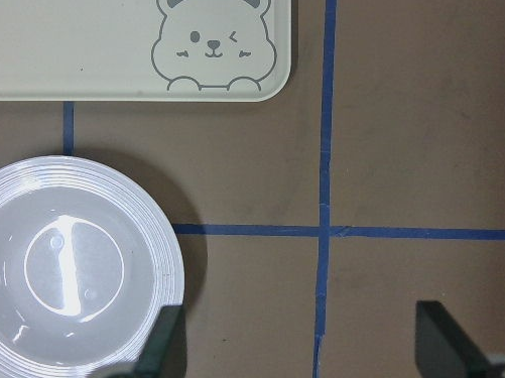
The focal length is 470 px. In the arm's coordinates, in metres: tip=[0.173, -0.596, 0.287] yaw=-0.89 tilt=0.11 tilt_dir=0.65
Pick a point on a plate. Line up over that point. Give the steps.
Plate: at (61, 262)
Where the gripper would land: (277, 212)
Error right in the picture ≈ -0.207 m
Error up in the picture ≈ -0.044 m
Picture right, in the arm's axes = (cos(yaw), sin(yaw)) = (cos(-0.89), sin(-0.89)) = (0.629, -0.777)
Picture up, in the arm's axes = (-sin(yaw), cos(yaw)) = (0.777, 0.629)
Move = error right × picture right + error up × picture up = -0.207 × (0.629, -0.777) + (-0.044) × (0.777, 0.629) = (-0.164, 0.133) m
Goal = tip + move = (0.173, -0.596) + (-0.164, 0.133) = (0.009, -0.463) m
Distance to move = √((-0.164)² + 0.133²) = 0.211 m
Already lined up (within 0.02 m)? 0.211 ≥ 0.02, so no
